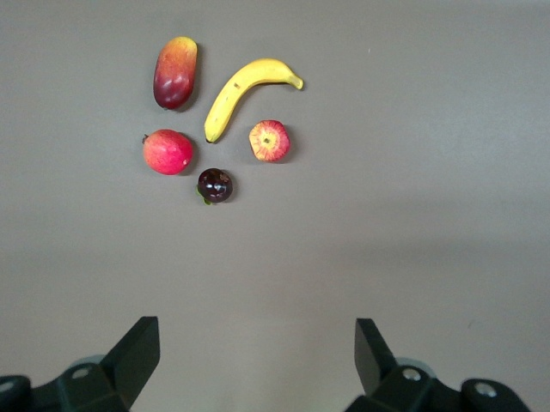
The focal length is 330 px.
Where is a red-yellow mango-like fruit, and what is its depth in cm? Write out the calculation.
Position in the image: (176, 62)
Endpoints: (170, 108), (178, 37)
Size in pixels = sqrt((178 - 170)^2 + (108 - 37)^2) = 71 px
Physical size ≈ 11.5 cm
Distance = focal length * physical size / size in pixels = 330 * 11.5 / 71 = 53.5 cm
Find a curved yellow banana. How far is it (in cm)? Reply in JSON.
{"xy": [262, 70], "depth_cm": 54.9}
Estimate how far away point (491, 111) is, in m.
0.563
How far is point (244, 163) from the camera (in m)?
0.604
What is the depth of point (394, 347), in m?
0.627
